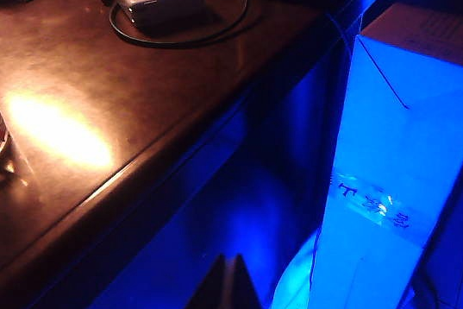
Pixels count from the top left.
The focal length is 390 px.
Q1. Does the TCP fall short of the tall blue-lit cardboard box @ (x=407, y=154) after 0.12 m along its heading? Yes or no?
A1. Yes.

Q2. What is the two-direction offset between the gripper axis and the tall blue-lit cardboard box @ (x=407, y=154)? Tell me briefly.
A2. Go 0.137 m right and 0.148 m down.

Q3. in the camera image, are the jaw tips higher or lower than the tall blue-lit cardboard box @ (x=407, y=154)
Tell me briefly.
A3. In the camera image, the jaw tips appear lower than the tall blue-lit cardboard box @ (x=407, y=154).

